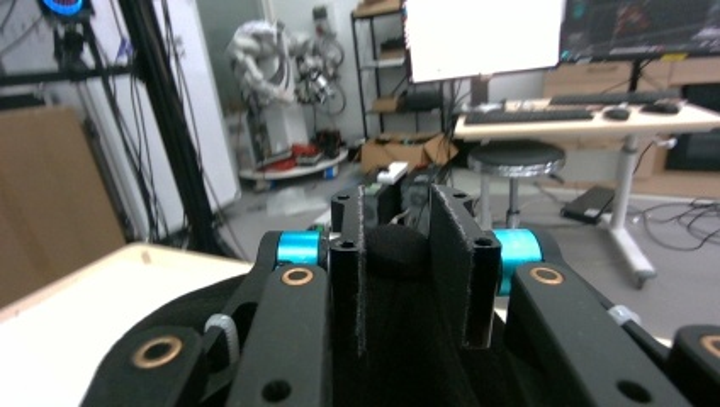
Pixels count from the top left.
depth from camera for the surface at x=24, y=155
1.53 m
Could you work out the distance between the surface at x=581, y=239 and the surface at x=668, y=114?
0.66 m
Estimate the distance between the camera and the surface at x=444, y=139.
2.54 m
